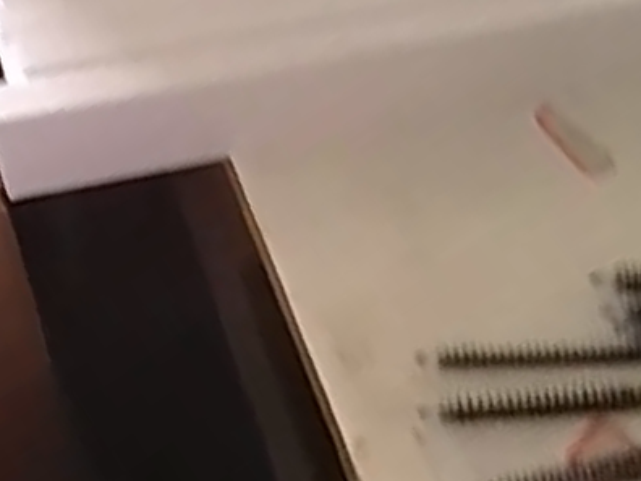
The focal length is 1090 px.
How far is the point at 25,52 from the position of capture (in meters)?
0.392

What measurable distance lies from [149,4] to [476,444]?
19.9 centimetres

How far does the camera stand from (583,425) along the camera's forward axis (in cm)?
39.1

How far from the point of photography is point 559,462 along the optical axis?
37.9 cm

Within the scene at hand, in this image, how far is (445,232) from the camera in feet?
1.407

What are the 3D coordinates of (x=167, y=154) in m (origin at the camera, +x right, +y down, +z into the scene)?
(-0.060, -0.034, 0.425)

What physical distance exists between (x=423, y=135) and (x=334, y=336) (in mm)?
98

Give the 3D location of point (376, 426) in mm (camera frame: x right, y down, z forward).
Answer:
(19, 65, 388)

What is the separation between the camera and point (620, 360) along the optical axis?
403mm

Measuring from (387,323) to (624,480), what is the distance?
94 millimetres

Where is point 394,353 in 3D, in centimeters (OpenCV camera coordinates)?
(2.6, 4.1, 39.9)

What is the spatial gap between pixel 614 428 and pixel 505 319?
0.168ft

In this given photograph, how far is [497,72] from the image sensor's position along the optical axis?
440mm

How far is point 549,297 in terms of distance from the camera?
0.410 metres

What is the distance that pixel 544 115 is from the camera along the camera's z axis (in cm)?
46.0

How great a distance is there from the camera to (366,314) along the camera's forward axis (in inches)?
16.10

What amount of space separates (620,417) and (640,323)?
0.037 m
